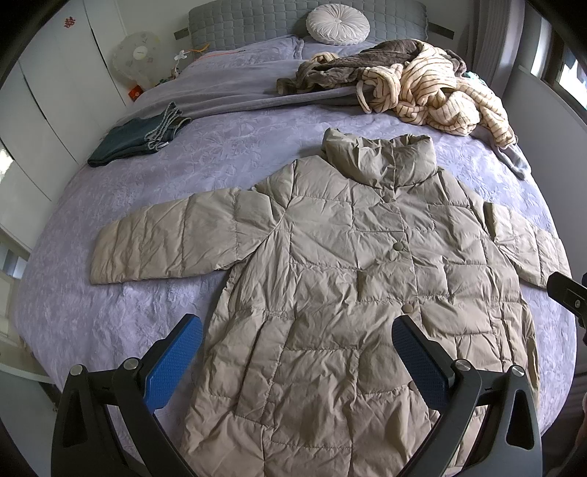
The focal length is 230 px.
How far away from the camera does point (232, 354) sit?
25.6 centimetres

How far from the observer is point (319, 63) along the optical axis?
0.520 metres

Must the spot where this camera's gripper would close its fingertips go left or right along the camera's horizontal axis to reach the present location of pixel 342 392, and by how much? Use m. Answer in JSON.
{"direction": "right", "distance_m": 0.056}

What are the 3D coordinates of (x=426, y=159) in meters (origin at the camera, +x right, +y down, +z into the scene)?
(0.256, -0.172, 0.352)

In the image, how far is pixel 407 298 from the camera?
27.3 centimetres

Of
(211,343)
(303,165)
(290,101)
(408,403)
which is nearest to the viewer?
(408,403)

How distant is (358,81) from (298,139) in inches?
10.39

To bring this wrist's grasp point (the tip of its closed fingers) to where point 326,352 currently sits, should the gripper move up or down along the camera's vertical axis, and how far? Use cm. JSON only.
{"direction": "down", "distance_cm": 8.9}

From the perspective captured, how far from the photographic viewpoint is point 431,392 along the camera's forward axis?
6.2cm

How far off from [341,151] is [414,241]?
0.206m

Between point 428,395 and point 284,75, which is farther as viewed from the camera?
point 284,75

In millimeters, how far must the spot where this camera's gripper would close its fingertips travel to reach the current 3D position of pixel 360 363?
158

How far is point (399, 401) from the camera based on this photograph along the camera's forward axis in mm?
189

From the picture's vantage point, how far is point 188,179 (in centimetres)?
44.8

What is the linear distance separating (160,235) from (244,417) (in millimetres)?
328

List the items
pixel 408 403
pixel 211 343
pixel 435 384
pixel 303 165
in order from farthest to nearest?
pixel 303 165, pixel 211 343, pixel 408 403, pixel 435 384

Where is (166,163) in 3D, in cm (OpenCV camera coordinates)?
(-32.9, -22.3, 48.9)

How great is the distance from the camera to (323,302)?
0.286 m

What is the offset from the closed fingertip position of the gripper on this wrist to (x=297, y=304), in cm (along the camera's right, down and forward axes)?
(0.6, 4.0, 16.3)

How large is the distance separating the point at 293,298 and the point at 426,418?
23.9cm

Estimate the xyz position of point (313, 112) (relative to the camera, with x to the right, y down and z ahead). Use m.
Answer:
(0.058, -0.388, 0.557)

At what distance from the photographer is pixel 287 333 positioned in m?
0.270

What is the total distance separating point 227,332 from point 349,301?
0.546ft

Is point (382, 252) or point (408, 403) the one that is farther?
point (382, 252)

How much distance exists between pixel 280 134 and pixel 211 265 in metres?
0.367

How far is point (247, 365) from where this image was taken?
0.836 ft

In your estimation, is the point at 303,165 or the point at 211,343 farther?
the point at 303,165
